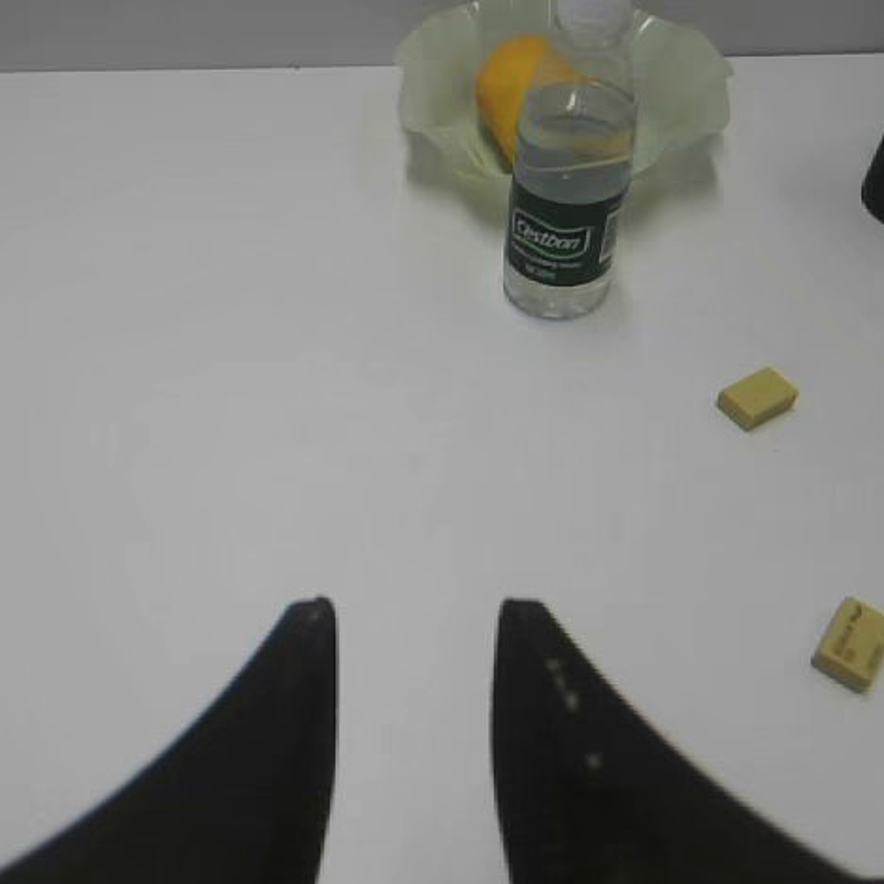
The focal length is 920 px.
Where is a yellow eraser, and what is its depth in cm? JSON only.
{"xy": [854, 645], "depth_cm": 36.6}
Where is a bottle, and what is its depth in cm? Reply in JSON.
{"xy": [577, 114], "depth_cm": 42.7}
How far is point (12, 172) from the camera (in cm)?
59.9
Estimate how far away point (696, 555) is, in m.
0.404
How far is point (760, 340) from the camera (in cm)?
49.2
